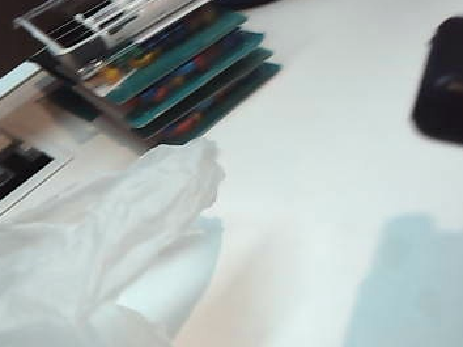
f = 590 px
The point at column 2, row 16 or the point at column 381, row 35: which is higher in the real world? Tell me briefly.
The point at column 2, row 16 is higher.
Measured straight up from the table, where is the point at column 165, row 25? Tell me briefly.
It's 5.8 cm up.
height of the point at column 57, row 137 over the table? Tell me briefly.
It's 0.0 cm up.
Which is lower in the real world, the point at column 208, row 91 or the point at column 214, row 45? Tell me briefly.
The point at column 208, row 91 is lower.
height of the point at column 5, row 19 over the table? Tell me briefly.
It's 6.5 cm up.
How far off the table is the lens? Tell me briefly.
It's 26.8 cm up.
